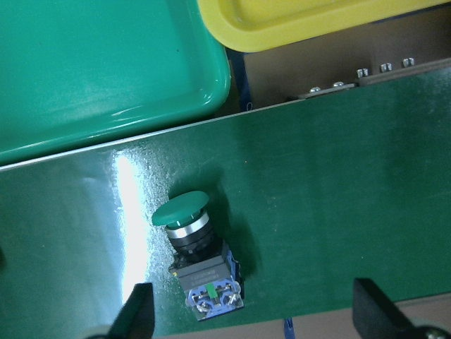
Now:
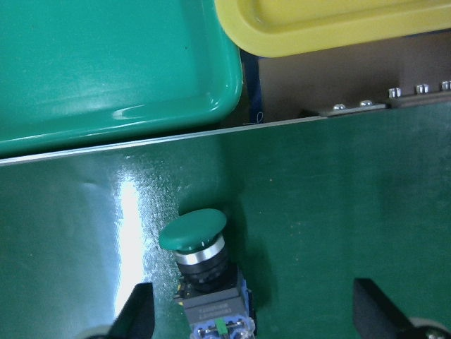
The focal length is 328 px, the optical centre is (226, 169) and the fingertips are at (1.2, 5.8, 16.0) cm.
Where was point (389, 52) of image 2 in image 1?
[360, 37]
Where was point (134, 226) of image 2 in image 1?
[132, 213]
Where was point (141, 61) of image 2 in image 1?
[139, 66]
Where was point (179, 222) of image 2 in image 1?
[168, 204]
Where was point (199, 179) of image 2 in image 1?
[184, 166]
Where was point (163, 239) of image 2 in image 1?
[154, 218]
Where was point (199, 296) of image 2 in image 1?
[190, 266]
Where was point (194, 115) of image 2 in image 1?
[189, 109]
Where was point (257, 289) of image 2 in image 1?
[244, 260]
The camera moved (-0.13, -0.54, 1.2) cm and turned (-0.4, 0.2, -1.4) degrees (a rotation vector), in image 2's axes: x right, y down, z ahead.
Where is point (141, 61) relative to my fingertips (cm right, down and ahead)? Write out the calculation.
Match in image 1: (139, 66)
Lens distortion: small
Without the rotation = (139, 66) rotated by (0.4, -0.2, 1.4) degrees = (140, 61)
Disparity in x = 140 - 141 = -1 px, too small to triangulate
Depth ~ 24.3 cm
Right of the camera = (x - centre x) * depth / focal length = (141 - 226) * 24.3 / 328 = -6.3 cm
Down from the camera = (y - centre y) * depth / focal length = (61 - 169) * 24.3 / 328 = -8.0 cm
From the fingertips = (right, down, depth) - fingertips = (-6.3, -8.0, 24.3) - (1.2, 5.8, 16.0) = (-7.5, -13.8, 8.3) cm
Between the fingers? no
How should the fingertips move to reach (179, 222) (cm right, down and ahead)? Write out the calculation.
Match in image 1: (168, 204)
Lens distortion: too large to triangulate
Depth ~ 18.8 cm
Right of the camera = (x - centre x) * depth / focal length = (179 - 226) * 18.8 / 328 = -2.7 cm
Down from the camera = (y - centre y) * depth / focal length = (222 - 169) * 18.8 / 328 = 3.0 cm
From the fingertips = (right, down, depth) - fingertips = (-2.7, 3.0, 18.8) - (1.2, 5.8, 16.0) = (-3.9, -2.8, 2.8) cm
Between the fingers? no
